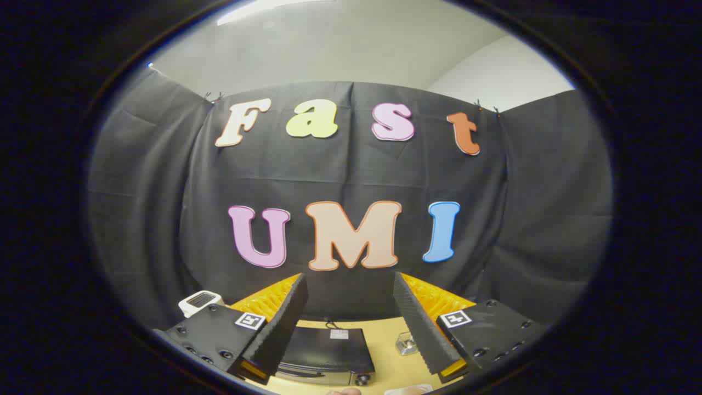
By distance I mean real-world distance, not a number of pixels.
The distance of the spot at (317, 114) from the spot at (441, 147) is about 0.620 m.
From where the picture was taken, the spot at (266, 190) is about 0.695 m away.
The spot at (225, 281) appears at a camera distance of 0.654 m.
The distance from the camera to the spot at (331, 321) is 0.670 m.
The camera's distance to the spot at (425, 178) comes out to 0.735 m.
Straight-line distance, the spot at (425, 178) to the spot at (225, 281): 1.128 m.
